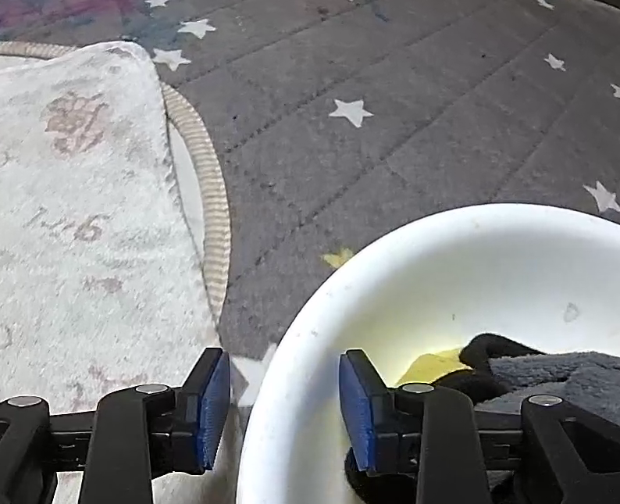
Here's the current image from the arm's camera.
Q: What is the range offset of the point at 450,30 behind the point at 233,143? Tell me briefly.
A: Approximately 4.8 inches.
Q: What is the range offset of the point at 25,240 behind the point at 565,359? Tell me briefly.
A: Approximately 2.6 inches.
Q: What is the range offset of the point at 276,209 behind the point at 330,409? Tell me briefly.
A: Approximately 3.8 inches.
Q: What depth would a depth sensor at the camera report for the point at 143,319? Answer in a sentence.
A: The camera is 8.1 inches from the point at 143,319.
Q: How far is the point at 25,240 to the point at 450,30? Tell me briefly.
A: Best guess: 12.7 inches.
